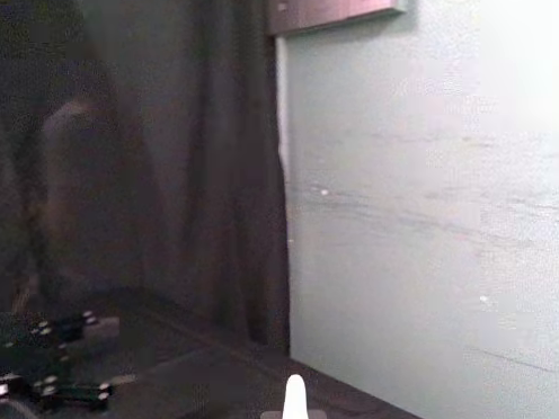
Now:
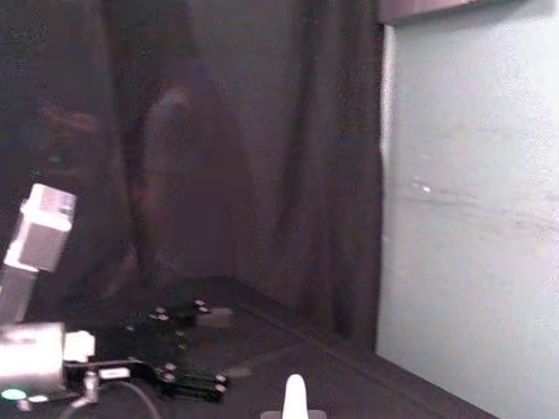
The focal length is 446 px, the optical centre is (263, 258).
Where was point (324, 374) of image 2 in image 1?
[222, 375]
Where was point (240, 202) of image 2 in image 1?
[145, 211]
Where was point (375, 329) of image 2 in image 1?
[288, 328]
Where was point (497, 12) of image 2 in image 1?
[372, 28]
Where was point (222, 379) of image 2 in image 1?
[105, 386]
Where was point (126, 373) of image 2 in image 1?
[4, 390]
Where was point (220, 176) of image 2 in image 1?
[122, 185]
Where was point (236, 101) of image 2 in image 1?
[134, 111]
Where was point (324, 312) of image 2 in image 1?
[237, 315]
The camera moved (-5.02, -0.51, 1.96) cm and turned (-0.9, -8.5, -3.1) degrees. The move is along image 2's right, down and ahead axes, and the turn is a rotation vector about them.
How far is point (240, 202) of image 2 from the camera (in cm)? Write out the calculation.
Same point in image 1: (145, 211)
Lens distortion: small
With the camera's turn undone = (145, 211) rotated by (0.9, 8.5, 3.1) degrees = (216, 201)
Shift in x = 216 - 240 = -24 px
Pixels from centre = 216 - 263 = -47 px
Depth = (focal length * move right - pixels from centre * move ahead) / shift = (446 * (-5.02) - (-47) * 1.96) / (-24) = (-2238.92 - (-92.12)) / (-24) = -2146.8 / (-24) = 89.5 cm
